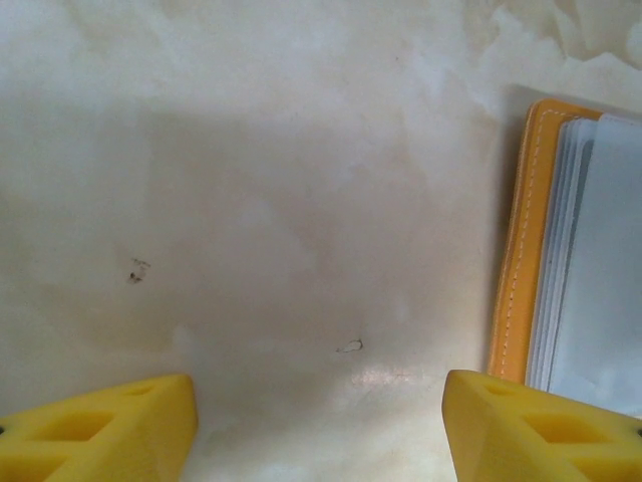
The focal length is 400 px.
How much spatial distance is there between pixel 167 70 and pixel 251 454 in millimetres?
93

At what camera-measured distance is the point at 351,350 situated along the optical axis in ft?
0.350

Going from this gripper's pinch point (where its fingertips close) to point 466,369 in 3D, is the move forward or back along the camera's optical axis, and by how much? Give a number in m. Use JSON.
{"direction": "forward", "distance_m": 0.027}

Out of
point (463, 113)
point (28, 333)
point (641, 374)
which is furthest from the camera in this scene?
point (641, 374)

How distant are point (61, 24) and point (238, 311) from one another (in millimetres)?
70

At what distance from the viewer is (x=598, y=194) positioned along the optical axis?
0.114m

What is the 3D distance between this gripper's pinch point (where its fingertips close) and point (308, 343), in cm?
1.2

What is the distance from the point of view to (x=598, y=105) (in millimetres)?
128

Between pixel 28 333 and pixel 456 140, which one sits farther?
pixel 456 140

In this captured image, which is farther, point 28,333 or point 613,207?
point 613,207

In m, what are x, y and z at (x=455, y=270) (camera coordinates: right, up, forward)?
(0.041, -0.008, 0.115)

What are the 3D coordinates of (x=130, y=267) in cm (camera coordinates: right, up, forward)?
(-4.0, -0.5, 8.6)

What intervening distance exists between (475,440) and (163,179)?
0.084 metres

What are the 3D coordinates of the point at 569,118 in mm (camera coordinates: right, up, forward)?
(73, 36, 111)

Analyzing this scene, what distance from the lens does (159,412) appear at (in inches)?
2.98

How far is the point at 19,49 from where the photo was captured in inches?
2.96

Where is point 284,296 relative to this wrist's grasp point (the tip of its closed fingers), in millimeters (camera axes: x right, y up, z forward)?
(-8, 21, 5)

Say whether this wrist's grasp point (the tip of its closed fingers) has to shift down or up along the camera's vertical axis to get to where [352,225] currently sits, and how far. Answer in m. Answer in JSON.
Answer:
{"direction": "up", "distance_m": 0.039}

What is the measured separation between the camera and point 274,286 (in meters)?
0.097

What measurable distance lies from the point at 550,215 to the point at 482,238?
1.9 cm

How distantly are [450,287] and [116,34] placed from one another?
104mm

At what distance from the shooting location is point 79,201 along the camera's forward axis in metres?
0.081

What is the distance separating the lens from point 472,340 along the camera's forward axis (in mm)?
120

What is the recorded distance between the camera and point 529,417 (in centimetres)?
6.9

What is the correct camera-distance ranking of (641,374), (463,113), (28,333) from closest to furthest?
(28,333), (463,113), (641,374)

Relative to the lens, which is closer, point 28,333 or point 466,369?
point 28,333

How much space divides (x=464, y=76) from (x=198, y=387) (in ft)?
0.354
